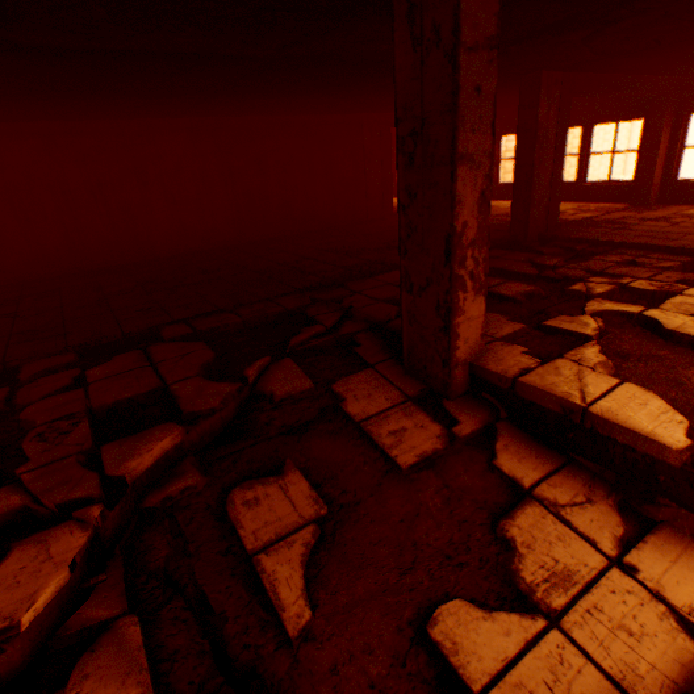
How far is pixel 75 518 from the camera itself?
230 cm

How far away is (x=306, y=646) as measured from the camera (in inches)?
79.9

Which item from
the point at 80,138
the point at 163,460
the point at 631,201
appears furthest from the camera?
the point at 631,201

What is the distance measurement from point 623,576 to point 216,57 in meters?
5.57

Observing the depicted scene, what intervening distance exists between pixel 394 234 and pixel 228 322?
5.55m

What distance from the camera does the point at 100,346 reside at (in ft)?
15.1

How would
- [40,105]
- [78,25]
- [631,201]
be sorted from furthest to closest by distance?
[631,201], [40,105], [78,25]

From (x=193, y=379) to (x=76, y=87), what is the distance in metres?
4.14

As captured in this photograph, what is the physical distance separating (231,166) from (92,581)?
9.00 m

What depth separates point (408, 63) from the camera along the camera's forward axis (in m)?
2.84

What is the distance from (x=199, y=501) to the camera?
2.70 metres

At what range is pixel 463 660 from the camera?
76.7 inches

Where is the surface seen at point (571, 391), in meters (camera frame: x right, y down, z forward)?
(1.54, 0.30, 2.92)

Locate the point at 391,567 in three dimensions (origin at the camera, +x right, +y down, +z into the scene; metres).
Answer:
(0.24, 1.22, 2.37)

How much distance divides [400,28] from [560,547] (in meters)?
3.43

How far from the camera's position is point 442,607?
2137 mm

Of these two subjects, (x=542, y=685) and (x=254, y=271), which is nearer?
(x=542, y=685)

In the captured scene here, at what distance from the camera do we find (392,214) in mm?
12125

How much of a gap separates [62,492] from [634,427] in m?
3.37

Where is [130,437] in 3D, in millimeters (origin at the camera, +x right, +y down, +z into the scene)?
(-1475, 608, 2857)

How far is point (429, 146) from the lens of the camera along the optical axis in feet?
9.52

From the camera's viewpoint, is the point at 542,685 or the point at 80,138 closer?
the point at 542,685

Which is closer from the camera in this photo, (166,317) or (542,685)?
(542,685)
